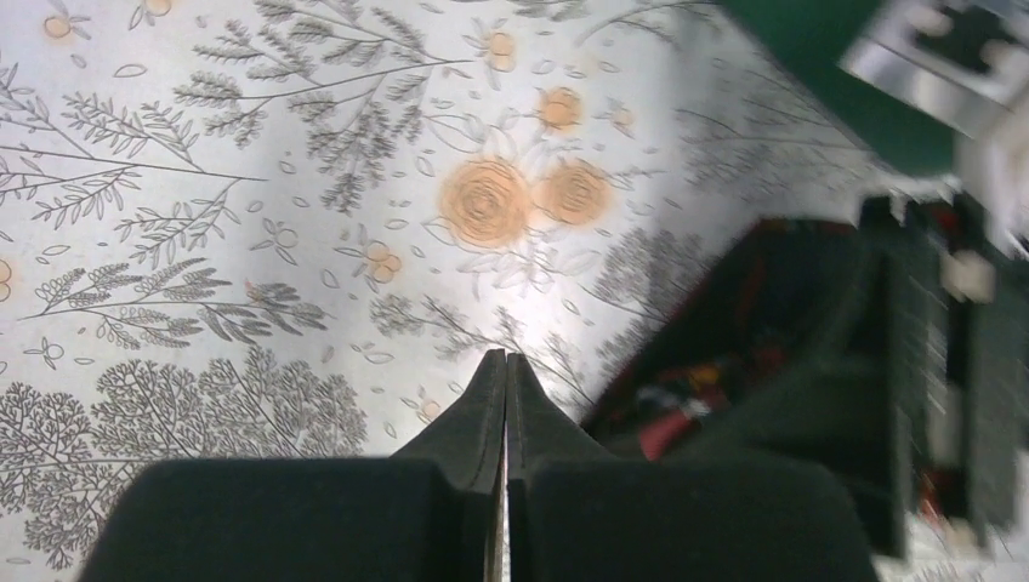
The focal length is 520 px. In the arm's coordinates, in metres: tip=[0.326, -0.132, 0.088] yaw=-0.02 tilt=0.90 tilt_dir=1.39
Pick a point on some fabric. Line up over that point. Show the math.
Fabric: at (341, 190)
Where the gripper would land: (476, 340)
Gap right in the image ≈ -0.057 m
Gap up in the image ≈ 0.063 m
Image right, in the arm's axes = (cos(yaw), sin(yaw)) = (cos(-0.02), sin(-0.02)) = (1.000, -0.020)
Image up, in the arm's axes = (-sin(yaw), cos(yaw)) = (0.020, 1.000)
Move = gap right · image right + gap up · image up = -0.057 · (1.000, -0.020) + 0.063 · (0.020, 1.000) = (-0.056, 0.064) m
Goal = tip + move = (0.326, -0.132) + (-0.056, 0.064) = (0.270, -0.068) m
Length of the move = √((-0.056)² + 0.064²) = 0.085 m
Lined up already (within 0.02 m)? 0.085 ≥ 0.02, so no
